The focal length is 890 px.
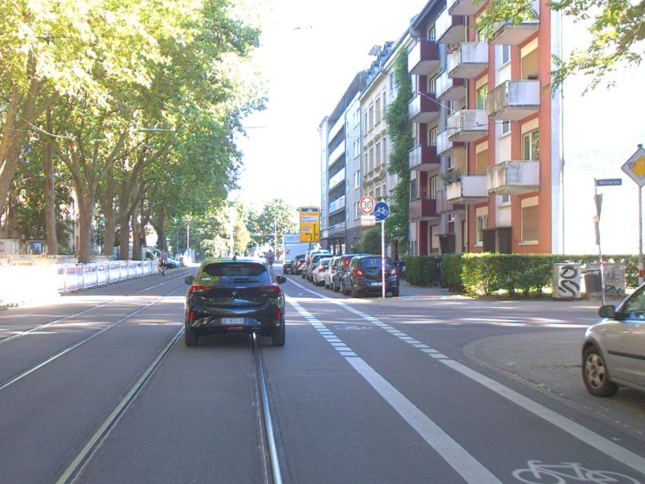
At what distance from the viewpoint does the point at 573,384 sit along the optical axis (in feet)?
36.5

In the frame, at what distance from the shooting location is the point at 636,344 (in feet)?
30.7

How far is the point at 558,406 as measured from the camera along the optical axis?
31.5ft

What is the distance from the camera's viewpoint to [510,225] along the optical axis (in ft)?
118

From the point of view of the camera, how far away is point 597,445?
7662mm

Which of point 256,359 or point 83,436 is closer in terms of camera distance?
point 83,436

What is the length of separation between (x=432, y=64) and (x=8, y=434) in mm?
46435

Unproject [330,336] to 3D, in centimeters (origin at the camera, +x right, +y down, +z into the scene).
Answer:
(15, 168, 1670)

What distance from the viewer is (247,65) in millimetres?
67979

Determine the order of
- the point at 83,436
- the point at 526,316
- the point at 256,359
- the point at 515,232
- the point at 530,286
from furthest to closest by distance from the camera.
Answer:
the point at 515,232 > the point at 530,286 > the point at 526,316 > the point at 256,359 > the point at 83,436

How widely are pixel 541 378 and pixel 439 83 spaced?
117 feet

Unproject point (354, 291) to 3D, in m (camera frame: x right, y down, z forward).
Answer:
(1.16, 1.70, 32.58)

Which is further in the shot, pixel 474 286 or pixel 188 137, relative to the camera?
pixel 188 137

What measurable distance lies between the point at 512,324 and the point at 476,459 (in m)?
13.1

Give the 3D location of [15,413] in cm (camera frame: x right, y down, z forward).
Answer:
(-296, 158, 844)

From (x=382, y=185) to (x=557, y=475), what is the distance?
62.7m

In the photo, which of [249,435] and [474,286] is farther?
[474,286]

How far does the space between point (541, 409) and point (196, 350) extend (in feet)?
21.2

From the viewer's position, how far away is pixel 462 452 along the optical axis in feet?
23.5

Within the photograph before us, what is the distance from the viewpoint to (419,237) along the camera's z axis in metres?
54.9

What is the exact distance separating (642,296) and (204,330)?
6955 mm

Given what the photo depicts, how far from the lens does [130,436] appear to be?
7.49 meters

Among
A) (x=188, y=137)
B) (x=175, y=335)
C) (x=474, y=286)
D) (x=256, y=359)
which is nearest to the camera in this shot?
(x=256, y=359)
